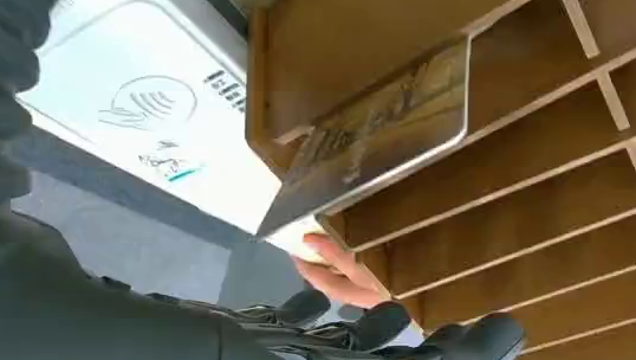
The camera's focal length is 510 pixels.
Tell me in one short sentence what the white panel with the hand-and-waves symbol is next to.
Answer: It is next to the brown organizer with slots.
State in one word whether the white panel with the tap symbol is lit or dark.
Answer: Lit
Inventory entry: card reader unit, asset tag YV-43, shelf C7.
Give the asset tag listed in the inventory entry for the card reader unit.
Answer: The asset tag is YV-43.
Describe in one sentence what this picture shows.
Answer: A brownish card is held near a brown slotted organizer and a white panel with a contactless tap symbol, with dark gripper fingers at the edge and a person's fingers behind.
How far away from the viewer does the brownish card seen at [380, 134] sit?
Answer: Relative to the camera, the brownish card seen at [380, 134] sits at a depth of 4.6 inches.
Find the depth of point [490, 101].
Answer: The camera depth at point [490, 101] is 6.1 inches.
